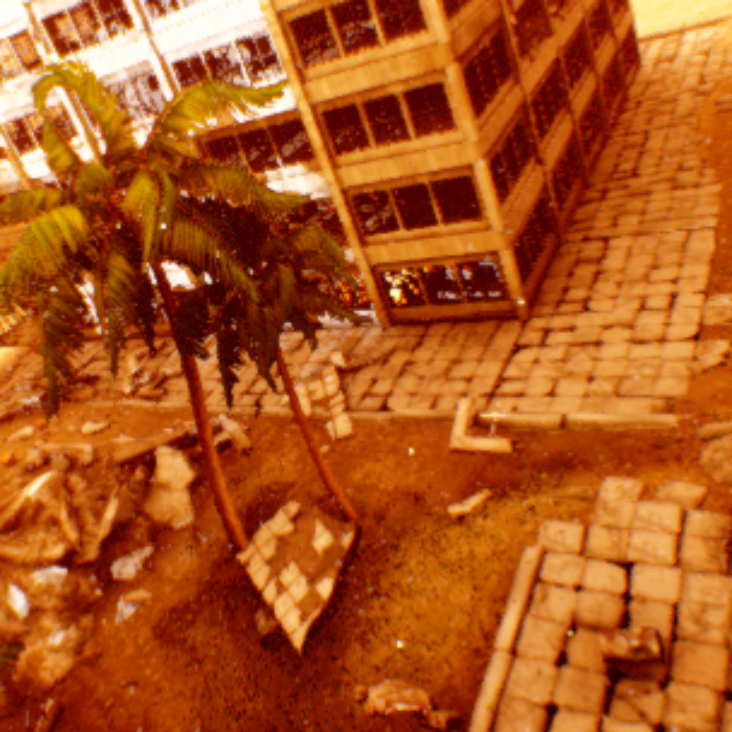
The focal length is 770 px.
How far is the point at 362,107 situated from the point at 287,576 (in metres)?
14.1

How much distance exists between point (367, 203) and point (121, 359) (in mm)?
13037

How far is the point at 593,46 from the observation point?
119ft

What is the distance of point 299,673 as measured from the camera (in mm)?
17608

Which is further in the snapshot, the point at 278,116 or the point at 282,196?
the point at 278,116

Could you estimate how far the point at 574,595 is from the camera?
52.7 feet

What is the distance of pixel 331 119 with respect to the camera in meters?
31.7

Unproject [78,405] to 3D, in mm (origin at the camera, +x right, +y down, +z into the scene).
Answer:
(-12109, 1633, 30913)

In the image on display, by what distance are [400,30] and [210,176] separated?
560 inches

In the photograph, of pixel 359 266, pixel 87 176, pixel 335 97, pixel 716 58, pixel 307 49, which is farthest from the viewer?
pixel 716 58

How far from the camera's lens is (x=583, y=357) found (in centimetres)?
2364

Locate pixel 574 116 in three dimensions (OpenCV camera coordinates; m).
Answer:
(8.07, -10.09, 31.77)

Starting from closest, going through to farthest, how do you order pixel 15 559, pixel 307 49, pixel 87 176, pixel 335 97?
1. pixel 87 176
2. pixel 15 559
3. pixel 335 97
4. pixel 307 49

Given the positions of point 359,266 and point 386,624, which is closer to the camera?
point 386,624

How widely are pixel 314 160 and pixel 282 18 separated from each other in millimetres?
4752

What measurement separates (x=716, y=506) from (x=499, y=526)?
13.9 feet

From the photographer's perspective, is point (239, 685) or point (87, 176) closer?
point (87, 176)

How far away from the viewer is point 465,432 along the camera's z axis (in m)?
22.1

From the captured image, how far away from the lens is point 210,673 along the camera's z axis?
17.6 meters

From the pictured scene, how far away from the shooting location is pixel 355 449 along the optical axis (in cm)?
2341

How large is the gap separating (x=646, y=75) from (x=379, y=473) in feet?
102

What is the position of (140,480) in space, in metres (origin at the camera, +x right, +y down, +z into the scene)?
(-6.82, 3.37, 22.57)

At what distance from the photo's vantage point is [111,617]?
19.9 metres
